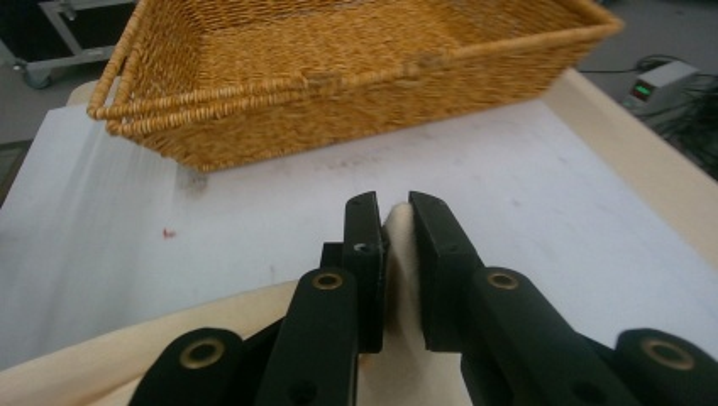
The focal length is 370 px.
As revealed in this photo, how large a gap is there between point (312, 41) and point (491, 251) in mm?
351

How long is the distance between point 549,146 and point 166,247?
32.6 cm

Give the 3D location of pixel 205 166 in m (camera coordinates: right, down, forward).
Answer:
(-0.130, -0.030, 0.314)

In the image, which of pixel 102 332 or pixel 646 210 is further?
pixel 646 210

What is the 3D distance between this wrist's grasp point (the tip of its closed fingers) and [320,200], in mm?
189

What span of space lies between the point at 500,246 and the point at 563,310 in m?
0.06

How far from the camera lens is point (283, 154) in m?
0.33

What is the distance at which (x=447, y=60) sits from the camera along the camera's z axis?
0.886 feet

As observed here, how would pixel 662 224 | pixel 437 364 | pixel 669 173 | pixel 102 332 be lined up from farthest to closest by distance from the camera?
pixel 669 173 → pixel 662 224 → pixel 102 332 → pixel 437 364

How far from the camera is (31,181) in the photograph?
1.089 ft

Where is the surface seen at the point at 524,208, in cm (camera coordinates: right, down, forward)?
(12.6, 0.5, 27.9)

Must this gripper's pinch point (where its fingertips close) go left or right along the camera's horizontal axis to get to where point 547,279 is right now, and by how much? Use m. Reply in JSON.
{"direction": "right", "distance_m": 0.116}

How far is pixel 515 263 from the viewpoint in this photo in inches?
9.87

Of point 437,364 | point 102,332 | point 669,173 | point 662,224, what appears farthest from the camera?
point 669,173

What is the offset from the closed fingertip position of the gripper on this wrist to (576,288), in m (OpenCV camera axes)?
(0.132, 0.049, 0.124)

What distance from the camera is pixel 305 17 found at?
0.51 m

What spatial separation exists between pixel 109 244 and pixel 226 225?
0.09 meters

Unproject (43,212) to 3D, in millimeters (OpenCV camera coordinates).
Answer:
(-265, 9, 307)

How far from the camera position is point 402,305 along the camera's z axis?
0.285 feet

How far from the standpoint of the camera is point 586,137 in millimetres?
333

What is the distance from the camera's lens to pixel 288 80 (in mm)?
252

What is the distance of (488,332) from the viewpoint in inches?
2.41

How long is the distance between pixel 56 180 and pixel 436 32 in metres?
0.44

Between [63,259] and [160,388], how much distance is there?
0.30m

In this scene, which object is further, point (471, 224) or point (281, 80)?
point (471, 224)

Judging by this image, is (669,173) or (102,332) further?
(669,173)

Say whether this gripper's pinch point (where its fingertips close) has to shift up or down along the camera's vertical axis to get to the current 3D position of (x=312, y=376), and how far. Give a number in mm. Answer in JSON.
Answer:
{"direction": "down", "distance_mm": 17}
